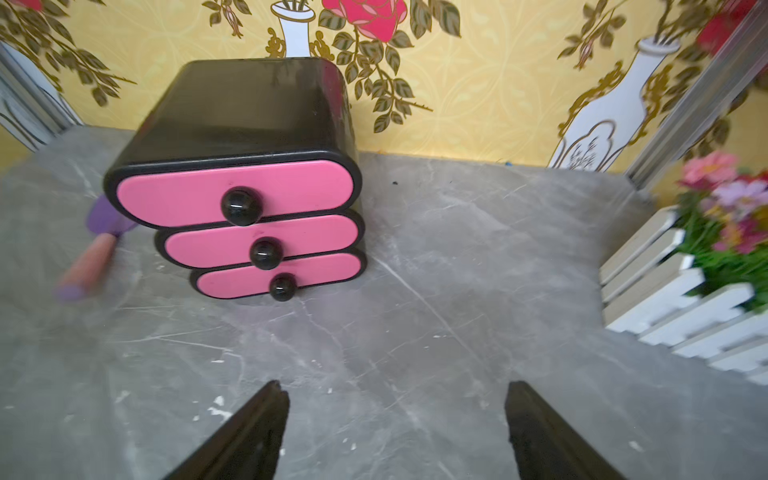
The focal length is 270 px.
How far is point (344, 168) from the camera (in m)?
0.229
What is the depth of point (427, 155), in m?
0.566
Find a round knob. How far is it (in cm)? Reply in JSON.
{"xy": [241, 207], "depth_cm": 21.3}
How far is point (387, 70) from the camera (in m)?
0.464
